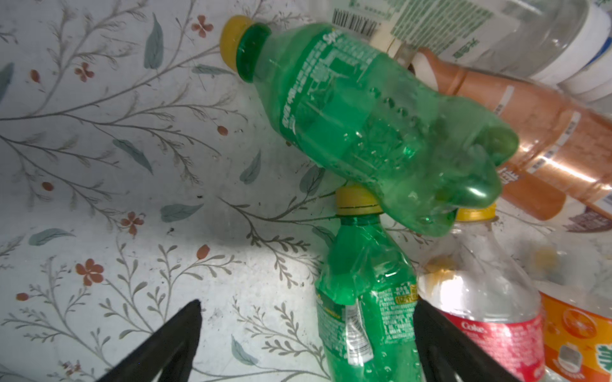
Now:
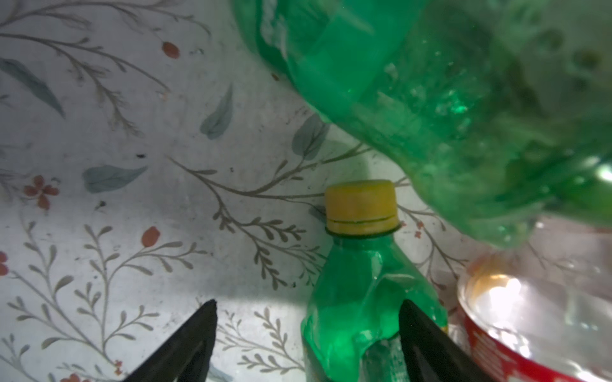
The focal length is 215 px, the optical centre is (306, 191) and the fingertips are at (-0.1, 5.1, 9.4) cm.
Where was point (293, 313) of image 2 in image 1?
[302, 306]
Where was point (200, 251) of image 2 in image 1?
[237, 261]
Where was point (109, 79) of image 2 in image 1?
[183, 149]
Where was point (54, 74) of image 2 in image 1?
[148, 147]
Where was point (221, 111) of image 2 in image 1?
[253, 166]
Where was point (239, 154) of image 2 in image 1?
[265, 193]
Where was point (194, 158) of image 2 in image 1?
[235, 197]
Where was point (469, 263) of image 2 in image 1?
[427, 264]
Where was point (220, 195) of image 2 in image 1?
[251, 221]
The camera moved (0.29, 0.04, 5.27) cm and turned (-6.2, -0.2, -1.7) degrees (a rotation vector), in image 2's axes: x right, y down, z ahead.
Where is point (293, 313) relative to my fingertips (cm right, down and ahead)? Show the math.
In image 1: (302, 306)
Lens distortion: small
Without the rotation = (302, 306) rotated by (6.2, 0.2, 1.7) degrees = (300, 277)
Shift in y = 277 - 313 = -36 px
Pixels from centre = 277 - 191 = 86 px
Depth = (focal length × move down - pixels from centre × move ahead) / shift = (215 × 0.04 - 86 × 5.27) / (-36) = (8.6 - 453.22) / (-36) = -444.62 / (-36) = 12.4 cm
Right of the camera ≈ -0.7 cm
Down from the camera ≈ 6.6 cm
From the fingertips = (right, down, depth) - fingertips = (-0.7, 6.6, 12.4) - (-0.1, 5.1, 9.4) = (-0.6, 1.5, 3.0) cm
Would closing now pinch that exact spot? no
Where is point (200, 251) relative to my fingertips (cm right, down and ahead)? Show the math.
In image 1: (237, 261)
Lens distortion: small
Without the rotation = (237, 261) rotated by (6.2, 0.2, 1.7) degrees = (238, 234)
Shift in x = 238 - 200 = 38 px
Pixels from centre = 238 - 306 = -68 px
Depth = (focal length × move right - pixels from centre × move ahead) / shift = (215 × 0.29 - (-68) × 5.27) / 38 = (62.35 - (-358.36)) / 38 = 420.71 / 38 = 11.1 cm
Right of the camera ≈ -5.5 cm
Down from the camera ≈ 2.9 cm
From the fingertips = (right, down, depth) - fingertips = (-5.5, 2.9, 11.1) - (-0.1, 5.1, 9.4) = (-5.4, -2.2, 1.7) cm
Would closing now pinch that exact spot? no
